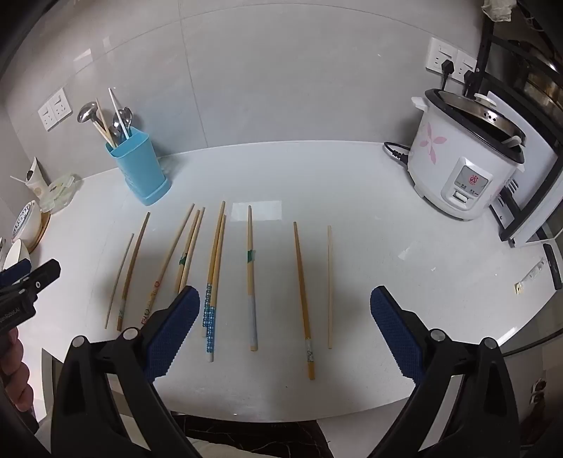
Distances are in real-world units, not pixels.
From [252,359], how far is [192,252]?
194 mm

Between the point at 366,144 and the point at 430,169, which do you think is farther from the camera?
the point at 366,144

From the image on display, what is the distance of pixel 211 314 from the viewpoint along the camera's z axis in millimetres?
270

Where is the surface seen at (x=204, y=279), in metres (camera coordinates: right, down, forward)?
(-0.124, 0.075, 0.306)

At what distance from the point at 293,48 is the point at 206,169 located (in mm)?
326

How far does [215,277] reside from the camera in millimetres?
306

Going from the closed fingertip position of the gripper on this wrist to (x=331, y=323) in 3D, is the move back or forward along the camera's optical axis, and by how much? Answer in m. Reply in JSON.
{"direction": "forward", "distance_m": 0.137}

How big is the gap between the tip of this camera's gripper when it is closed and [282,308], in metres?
0.169

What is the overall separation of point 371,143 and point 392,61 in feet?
0.764

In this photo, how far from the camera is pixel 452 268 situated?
30.4cm

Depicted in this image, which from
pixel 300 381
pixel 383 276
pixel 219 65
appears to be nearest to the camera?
pixel 300 381

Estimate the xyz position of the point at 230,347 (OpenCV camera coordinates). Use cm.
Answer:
(-7.5, 15.6, 24.8)

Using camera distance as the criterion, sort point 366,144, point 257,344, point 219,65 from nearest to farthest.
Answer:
point 257,344, point 219,65, point 366,144

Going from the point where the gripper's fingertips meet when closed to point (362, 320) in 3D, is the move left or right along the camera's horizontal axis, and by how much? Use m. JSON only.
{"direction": "right", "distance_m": 0.103}

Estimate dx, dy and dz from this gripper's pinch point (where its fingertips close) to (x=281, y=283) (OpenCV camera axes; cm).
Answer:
(-0.9, 4.0, 17.4)

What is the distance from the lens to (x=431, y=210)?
383 millimetres

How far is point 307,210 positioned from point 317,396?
0.295 m

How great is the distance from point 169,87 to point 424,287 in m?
0.632

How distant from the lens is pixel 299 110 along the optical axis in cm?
43.9

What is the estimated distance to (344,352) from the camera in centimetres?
24.4

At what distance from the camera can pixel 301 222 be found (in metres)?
0.366

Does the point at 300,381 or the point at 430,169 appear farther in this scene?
the point at 430,169

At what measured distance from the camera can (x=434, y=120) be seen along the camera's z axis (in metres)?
0.286

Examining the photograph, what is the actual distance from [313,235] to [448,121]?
0.309 m

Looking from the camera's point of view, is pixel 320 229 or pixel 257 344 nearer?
pixel 257 344

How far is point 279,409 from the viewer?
0.654 ft

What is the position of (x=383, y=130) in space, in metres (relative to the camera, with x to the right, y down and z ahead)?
(0.251, -0.256, 0.482)
